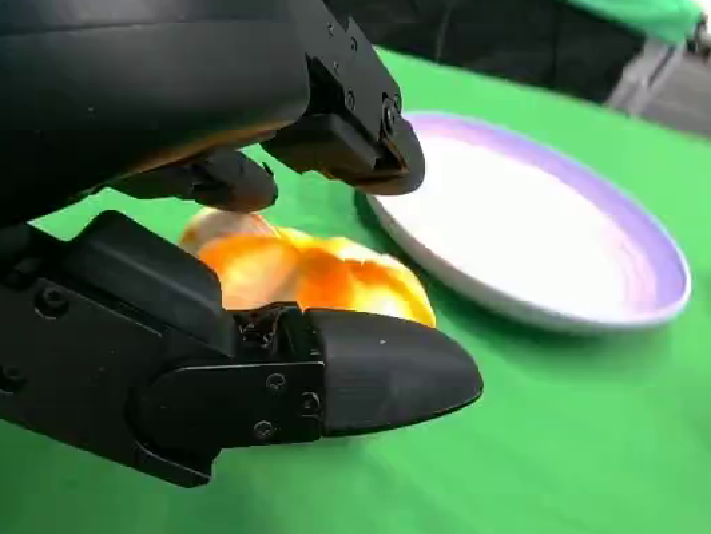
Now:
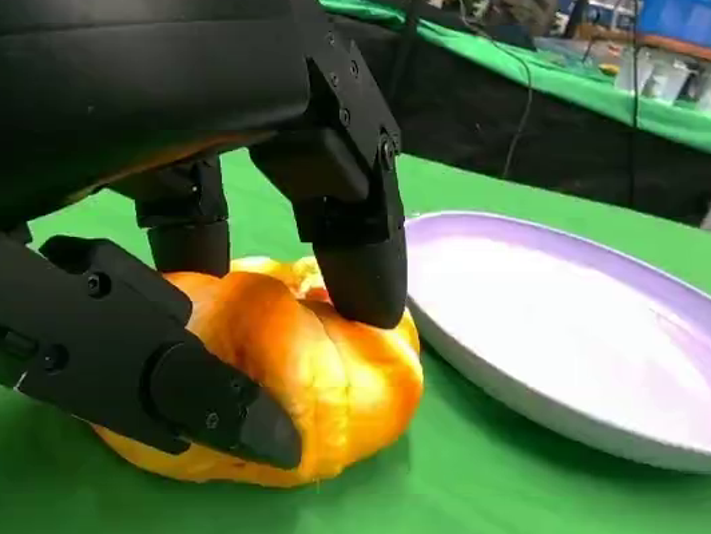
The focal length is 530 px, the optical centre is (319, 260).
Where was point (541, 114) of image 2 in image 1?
out of view
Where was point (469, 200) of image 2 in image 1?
[420, 93]
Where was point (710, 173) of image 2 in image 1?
[624, 45]
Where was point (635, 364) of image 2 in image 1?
[565, 254]
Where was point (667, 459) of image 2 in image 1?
[592, 335]
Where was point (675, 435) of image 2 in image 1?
[594, 312]
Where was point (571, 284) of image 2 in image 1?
[514, 182]
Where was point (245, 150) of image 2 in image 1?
hidden
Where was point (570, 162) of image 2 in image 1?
[500, 34]
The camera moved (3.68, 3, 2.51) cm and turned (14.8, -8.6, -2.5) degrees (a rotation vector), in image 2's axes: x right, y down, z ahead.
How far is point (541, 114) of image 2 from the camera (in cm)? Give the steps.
Same point in image 1: out of view, so can't triangulate
Depth ≈ 89.3 cm
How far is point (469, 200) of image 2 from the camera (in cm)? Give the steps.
Same point in image 1: (420, 93)
Lens distortion: small
Without the rotation = (420, 93) rotated by (-14.8, 8.6, 2.5) degrees = (504, 238)
Shift in y = 238 - 200 = 38 px
Pixels from centre = 238 - 260 = -22 px
Depth = (focal length · move down - pixels from centre · move ahead) / shift = (530 · 3 - (-22) · 2.51) / 38 = (1590 - (-55.22)) / 38 = 1645.22 / 38 = 43.3 cm
